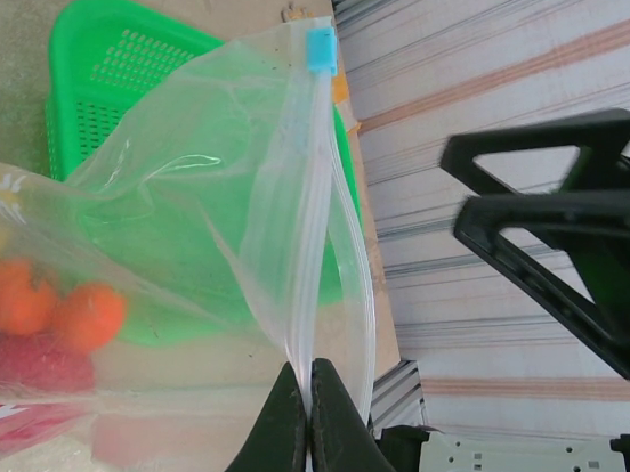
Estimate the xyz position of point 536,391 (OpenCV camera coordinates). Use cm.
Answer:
(37.1, 26.1, 75.7)

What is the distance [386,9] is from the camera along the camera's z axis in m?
0.853

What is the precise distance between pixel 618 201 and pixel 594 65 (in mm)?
680

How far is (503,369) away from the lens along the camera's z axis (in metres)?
0.783

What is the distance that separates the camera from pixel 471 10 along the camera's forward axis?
2.525 ft

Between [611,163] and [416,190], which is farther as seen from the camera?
[416,190]

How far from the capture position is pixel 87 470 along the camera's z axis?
1.135 ft

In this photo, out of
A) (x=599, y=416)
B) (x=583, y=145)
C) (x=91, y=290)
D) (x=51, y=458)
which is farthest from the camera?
(x=599, y=416)

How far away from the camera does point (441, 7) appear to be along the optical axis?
0.797 meters

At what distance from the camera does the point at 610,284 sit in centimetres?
16.6

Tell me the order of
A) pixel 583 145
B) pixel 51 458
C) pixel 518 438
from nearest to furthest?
pixel 583 145, pixel 51 458, pixel 518 438

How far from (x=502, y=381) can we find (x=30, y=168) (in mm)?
772

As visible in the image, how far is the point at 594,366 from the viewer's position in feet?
2.331

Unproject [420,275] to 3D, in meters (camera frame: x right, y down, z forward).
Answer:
(0.199, 0.074, 0.852)

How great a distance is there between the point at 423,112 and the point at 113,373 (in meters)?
0.740

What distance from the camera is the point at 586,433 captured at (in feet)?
2.374

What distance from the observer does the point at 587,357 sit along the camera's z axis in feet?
2.343

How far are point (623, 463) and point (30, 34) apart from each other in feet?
2.056

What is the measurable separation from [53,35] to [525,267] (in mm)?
313

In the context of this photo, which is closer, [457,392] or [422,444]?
[422,444]

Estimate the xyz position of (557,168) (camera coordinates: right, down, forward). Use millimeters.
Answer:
(388, -109, 718)

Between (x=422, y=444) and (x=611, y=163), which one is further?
(x=422, y=444)

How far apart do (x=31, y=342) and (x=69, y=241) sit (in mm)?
52
